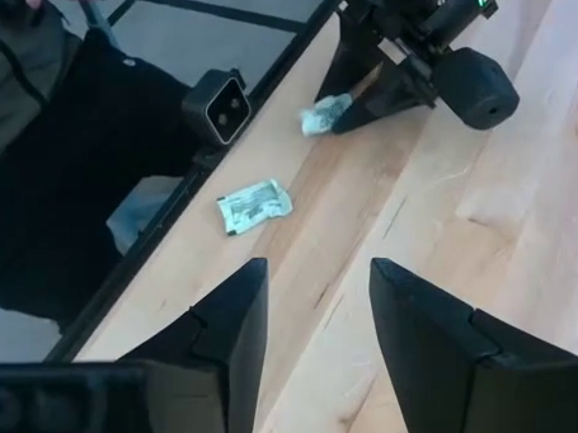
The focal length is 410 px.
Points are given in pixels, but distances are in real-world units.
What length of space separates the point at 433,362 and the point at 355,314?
0.20 m

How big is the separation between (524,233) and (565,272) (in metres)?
0.03

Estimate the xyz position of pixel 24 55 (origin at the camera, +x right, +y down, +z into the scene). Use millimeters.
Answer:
(-394, -241, 607)

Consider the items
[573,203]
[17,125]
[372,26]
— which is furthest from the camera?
[17,125]

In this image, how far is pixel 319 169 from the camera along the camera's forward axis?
32.6 cm

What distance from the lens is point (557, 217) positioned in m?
0.27

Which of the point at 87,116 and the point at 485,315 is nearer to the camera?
the point at 485,315

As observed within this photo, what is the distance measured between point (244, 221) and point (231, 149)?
0.252 ft

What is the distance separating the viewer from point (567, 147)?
29.3 centimetres

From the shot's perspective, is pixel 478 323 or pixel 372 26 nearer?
pixel 478 323

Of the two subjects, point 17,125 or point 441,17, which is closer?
point 441,17

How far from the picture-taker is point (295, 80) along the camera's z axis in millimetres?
379

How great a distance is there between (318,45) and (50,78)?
0.47 m

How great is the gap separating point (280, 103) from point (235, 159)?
68 millimetres

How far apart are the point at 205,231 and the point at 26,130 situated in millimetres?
496

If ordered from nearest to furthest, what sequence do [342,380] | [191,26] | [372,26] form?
1. [342,380]
2. [372,26]
3. [191,26]

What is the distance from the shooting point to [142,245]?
323 mm

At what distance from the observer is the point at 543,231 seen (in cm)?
26.8

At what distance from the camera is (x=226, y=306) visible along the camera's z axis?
0.251ft

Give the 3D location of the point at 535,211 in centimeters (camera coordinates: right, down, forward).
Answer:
(16.5, -0.3, 27.5)

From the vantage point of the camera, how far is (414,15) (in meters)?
0.28

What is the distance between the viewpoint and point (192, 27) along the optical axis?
5.952 feet

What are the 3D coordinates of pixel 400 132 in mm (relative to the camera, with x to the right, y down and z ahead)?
(89, -67, 328)
